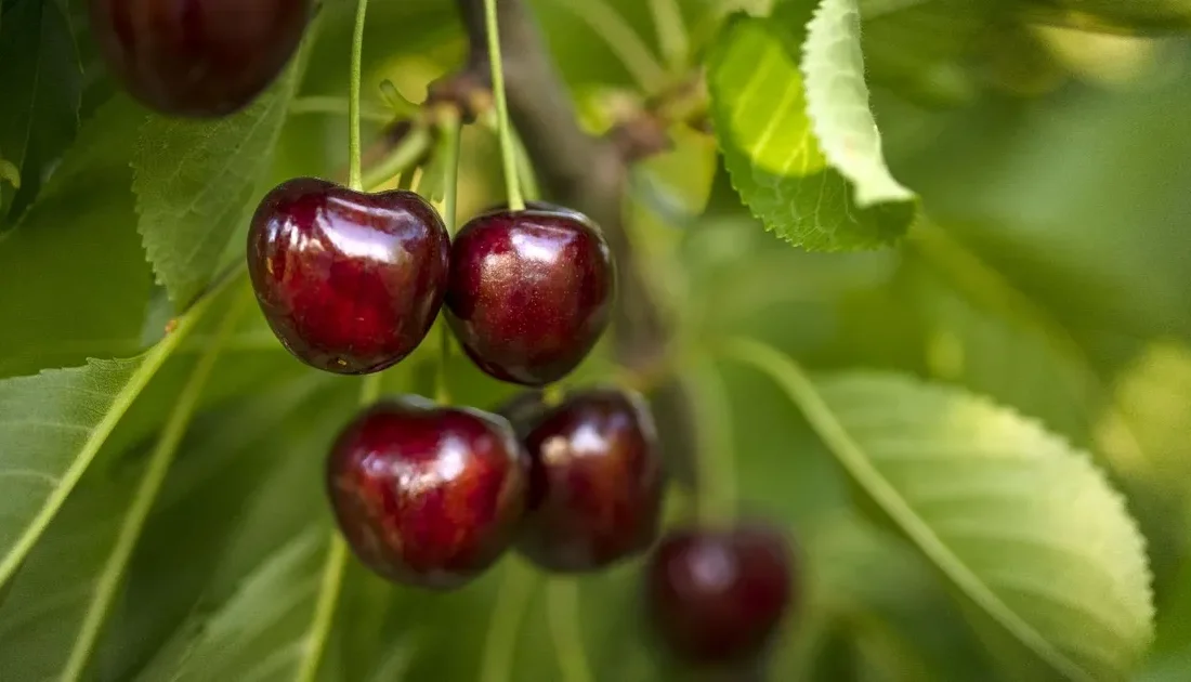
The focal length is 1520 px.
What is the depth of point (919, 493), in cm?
25.5
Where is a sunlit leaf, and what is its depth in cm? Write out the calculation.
Position in the image: (992, 514)
Opposite edges: (749, 343), (1146, 646)
Size in pixels = √((1146 − 749)² + (646 − 343)²) = 499 px
Physical size ≈ 8.1 cm
Distance from the camera = focal length × physical size / size in pixels = 1520 × 8.1 / 499 = 24.7 cm
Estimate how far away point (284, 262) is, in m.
0.171
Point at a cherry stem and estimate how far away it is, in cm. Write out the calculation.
Position in the image: (449, 218)
Opposite edges: (442, 404), (452, 108)
Size in pixels = √((452 − 442)² + (404 − 108)²) = 296 px
Physical size ≈ 3.9 cm
Distance from the camera = focal length × physical size / size in pixels = 1520 × 3.9 / 296 = 20.0 cm
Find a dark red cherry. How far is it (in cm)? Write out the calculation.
Position in the image: (427, 489)
Opposite edges: (329, 468), (522, 513)
Size in pixels = √((522 − 329)² + (513 − 468)²) = 198 px
Physical size ≈ 2.5 cm
Distance from the camera = focal length × physical size / size in pixels = 1520 × 2.5 / 198 = 19.2 cm
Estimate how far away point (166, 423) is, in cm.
21.6
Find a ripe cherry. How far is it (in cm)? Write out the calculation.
Position in the image: (348, 273)
Opposite edges: (252, 220), (433, 318)
Size in pixels = √((433 − 252)² + (318 − 220)²) = 206 px
Physical size ≈ 2.3 cm
Distance from the camera = focal length × physical size / size in pixels = 1520 × 2.3 / 206 = 17.0 cm
